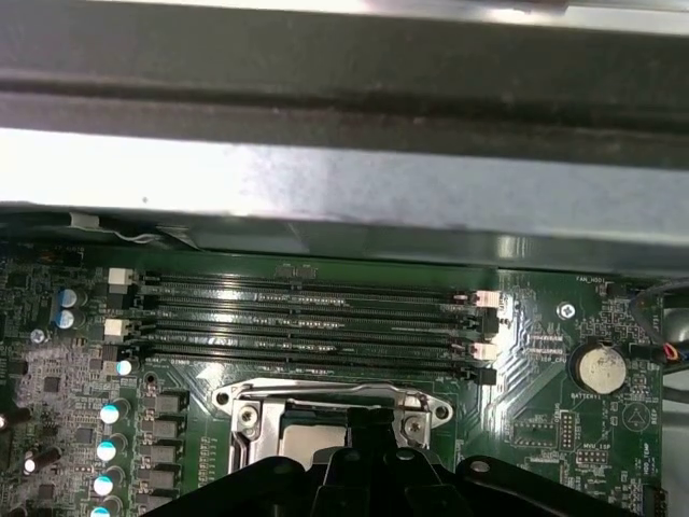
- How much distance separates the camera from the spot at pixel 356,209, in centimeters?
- about 3.8 cm
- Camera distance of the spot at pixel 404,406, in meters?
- about 0.178 m
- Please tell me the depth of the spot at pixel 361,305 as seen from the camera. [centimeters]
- about 18.3 cm
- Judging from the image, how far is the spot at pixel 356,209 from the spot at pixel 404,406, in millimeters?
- about 156 mm
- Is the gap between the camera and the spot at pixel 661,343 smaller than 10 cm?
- no
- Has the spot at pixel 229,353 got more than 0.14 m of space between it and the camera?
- yes
